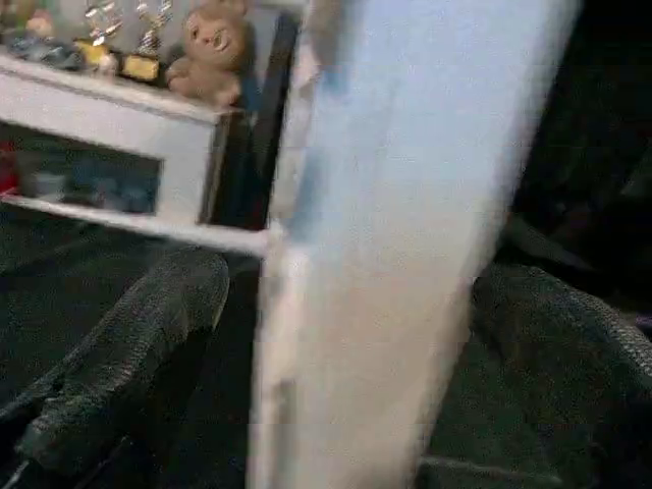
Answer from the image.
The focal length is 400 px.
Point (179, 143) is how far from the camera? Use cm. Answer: 58.9
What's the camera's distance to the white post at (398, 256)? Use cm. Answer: 9.0
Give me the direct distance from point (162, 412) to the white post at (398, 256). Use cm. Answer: 5.7
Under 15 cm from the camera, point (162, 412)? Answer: yes
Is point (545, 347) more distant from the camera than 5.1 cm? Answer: yes
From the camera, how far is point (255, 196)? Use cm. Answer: 69.8
